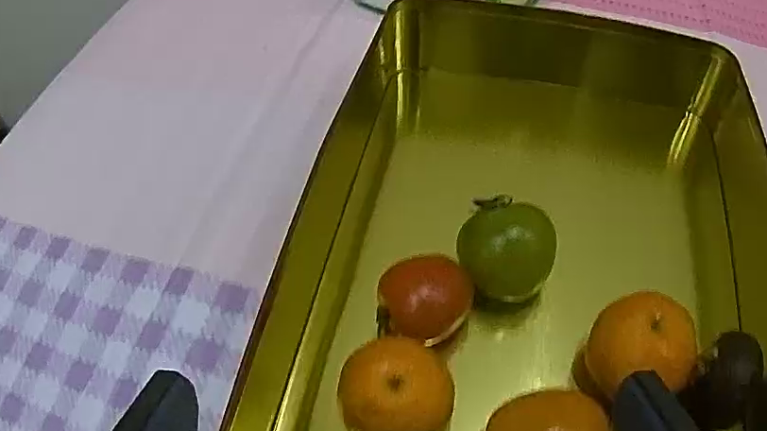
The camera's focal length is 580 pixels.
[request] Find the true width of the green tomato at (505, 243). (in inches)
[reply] 1.4
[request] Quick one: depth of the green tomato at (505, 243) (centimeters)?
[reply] 20.7
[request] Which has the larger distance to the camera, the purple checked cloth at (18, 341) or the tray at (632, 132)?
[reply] tray
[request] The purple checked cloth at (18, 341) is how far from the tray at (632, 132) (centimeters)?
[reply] 31.2
